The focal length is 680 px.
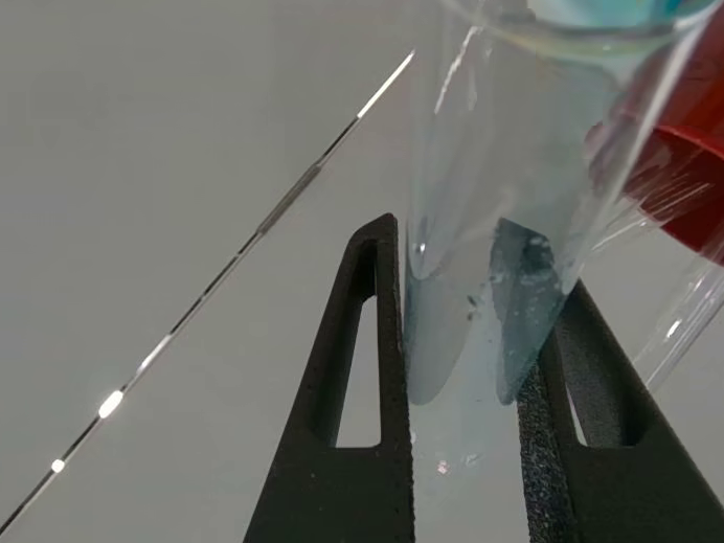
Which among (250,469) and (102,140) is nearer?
(102,140)

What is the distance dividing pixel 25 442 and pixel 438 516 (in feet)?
0.73

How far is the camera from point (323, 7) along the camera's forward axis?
12.69 inches

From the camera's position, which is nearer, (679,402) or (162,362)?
(162,362)

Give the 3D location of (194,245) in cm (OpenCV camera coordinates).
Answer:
(-8.1, -1.3, 33.1)

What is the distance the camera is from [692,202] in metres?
0.23

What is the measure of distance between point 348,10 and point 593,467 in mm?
291

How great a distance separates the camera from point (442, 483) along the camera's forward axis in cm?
38.5

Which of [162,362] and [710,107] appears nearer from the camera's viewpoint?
[710,107]

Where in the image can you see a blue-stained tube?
(506, 204)

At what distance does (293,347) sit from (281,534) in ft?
0.92

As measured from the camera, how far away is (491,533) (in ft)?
1.30

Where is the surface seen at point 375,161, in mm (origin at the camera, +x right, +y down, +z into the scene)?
(7, -56, 343)

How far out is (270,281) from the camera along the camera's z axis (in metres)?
0.34

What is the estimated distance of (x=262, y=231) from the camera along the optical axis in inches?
13.27

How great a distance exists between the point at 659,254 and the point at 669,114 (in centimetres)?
20.7

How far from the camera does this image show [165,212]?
32.6 centimetres

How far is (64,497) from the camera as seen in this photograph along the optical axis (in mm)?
342
